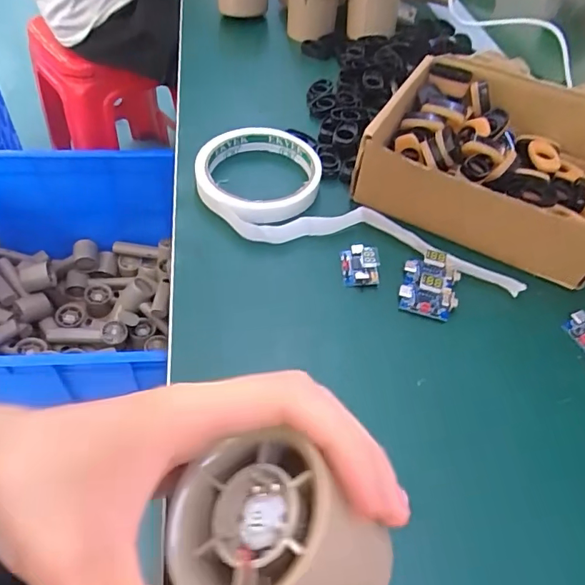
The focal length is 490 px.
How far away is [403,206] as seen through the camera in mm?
337

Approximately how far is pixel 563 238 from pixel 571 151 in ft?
0.47

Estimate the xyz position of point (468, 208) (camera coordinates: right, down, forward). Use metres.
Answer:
(0.110, -0.053, 0.311)

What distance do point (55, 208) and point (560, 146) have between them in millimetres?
929

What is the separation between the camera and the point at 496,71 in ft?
1.25

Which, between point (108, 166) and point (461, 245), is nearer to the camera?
point (461, 245)

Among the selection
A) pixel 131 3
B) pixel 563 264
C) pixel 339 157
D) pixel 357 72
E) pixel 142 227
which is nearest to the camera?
pixel 563 264

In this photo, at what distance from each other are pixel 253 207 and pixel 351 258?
0.242 feet

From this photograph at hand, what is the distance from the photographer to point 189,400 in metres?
0.17

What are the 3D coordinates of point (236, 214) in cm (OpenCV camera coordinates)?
(-3.8, -5.3, 32.5)

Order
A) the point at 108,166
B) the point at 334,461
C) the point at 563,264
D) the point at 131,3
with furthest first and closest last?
the point at 108,166 > the point at 131,3 > the point at 563,264 > the point at 334,461

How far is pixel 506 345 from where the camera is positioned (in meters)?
0.29

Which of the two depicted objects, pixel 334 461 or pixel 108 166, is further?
pixel 108 166

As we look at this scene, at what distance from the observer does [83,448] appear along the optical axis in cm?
16.3

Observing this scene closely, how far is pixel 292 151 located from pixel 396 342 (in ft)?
0.58

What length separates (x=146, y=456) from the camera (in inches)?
6.26

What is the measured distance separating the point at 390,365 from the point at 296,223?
0.11 meters

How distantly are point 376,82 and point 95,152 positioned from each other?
65.7 centimetres

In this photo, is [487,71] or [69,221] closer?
[487,71]

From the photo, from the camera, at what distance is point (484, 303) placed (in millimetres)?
311

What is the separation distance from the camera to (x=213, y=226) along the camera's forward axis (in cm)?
33.7

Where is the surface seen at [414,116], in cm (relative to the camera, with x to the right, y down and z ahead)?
(9.3, -13.6, 37.3)

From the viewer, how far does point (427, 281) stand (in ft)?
0.99
